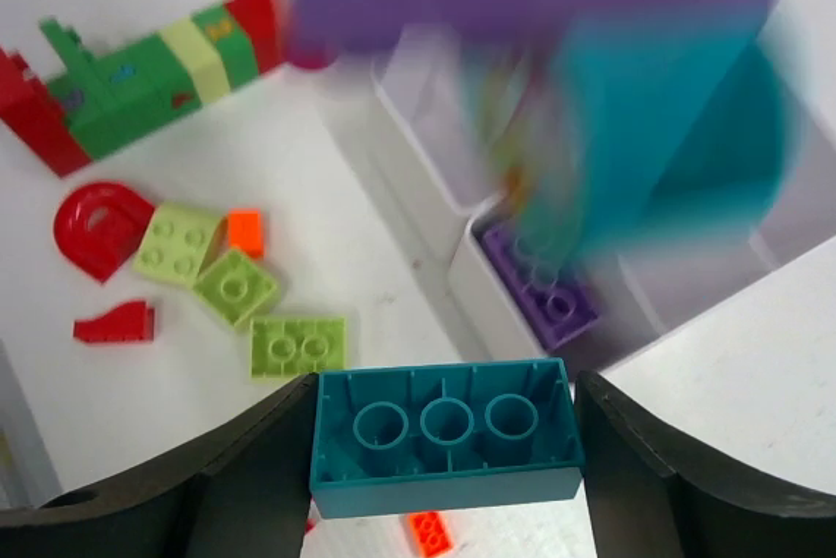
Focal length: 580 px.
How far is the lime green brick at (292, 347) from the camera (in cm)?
28.7
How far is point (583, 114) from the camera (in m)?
0.076
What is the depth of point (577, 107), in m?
0.077
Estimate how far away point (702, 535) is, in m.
0.067
